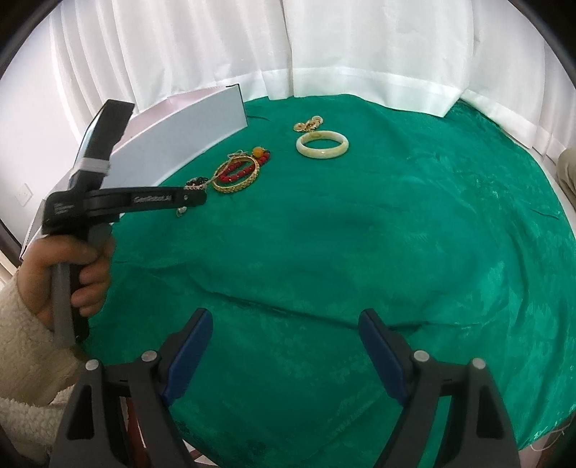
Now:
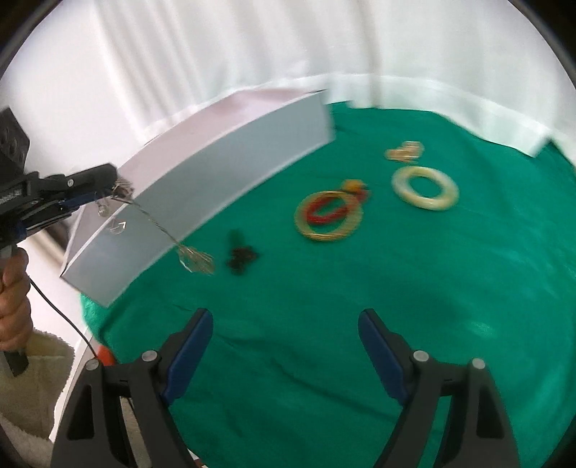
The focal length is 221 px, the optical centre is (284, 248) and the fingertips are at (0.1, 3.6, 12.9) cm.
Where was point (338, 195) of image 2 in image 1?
[245, 159]
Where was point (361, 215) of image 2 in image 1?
[258, 169]
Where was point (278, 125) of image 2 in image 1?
[198, 115]
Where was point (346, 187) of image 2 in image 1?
[252, 153]
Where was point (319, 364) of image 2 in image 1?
[225, 275]
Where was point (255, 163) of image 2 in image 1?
[179, 149]
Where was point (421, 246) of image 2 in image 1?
[316, 183]
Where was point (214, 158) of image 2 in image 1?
[142, 149]
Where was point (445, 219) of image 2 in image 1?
[341, 163]
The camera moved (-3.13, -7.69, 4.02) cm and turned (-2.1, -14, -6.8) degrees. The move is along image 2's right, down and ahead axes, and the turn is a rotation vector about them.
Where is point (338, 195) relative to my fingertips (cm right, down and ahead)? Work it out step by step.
Same point in image 1: (245, 159)
Lens distortion: too large to triangulate
Estimated depth ≈ 25.2 cm
Right of the camera ≈ 6.4 cm
Down from the camera ≈ -6.3 cm
From the fingertips = (right, down, depth) − fingertips = (6.4, -6.3, 25.2) − (0.1, 3.6, 12.9) = (6.3, -9.9, 12.3) cm
Would closing now pinch that exact spot? no
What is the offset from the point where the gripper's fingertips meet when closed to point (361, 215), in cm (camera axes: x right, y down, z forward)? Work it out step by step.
Same point in image 1: (258, 169)
Lens distortion: small
Corrected for the turn = (258, 169) rotated by (2.1, 14, 6.8) degrees = (322, 160)
Shift in y = 160 − 215 = -55 px
Pixels from centre = 160 − 248 = -88 px
Depth = (focal length × move down − pixels from centre × move ahead) ÷ shift = (221 × (-7.69) − (-88) × 4.02) ÷ (-55) = (-1699.49 − (-353.76)) ÷ (-55) = -1345.73 ÷ (-55) = 24.5 cm
Right of the camera ≈ 8.9 cm
Down from the camera ≈ -3.8 cm
From the fingertips = (right, down, depth) − fingertips = (8.9, -3.8, 24.5) − (0.1, 3.6, 12.9) = (8.8, -7.4, 11.6) cm
Would closing now pinch that exact spot? no
